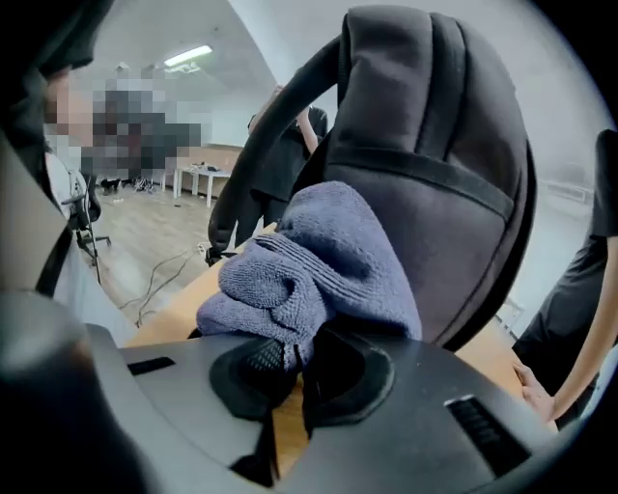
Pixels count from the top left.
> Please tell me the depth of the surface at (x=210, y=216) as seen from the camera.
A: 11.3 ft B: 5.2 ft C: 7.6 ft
C
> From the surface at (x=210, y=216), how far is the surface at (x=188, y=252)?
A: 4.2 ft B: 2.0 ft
A
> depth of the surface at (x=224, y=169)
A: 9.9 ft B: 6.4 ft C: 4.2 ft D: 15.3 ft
A
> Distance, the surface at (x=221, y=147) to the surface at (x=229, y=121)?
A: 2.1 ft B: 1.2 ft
A
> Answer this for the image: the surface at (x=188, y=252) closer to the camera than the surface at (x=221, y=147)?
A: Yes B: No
A
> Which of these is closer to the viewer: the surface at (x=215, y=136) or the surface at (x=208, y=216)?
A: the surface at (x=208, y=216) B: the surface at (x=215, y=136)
A
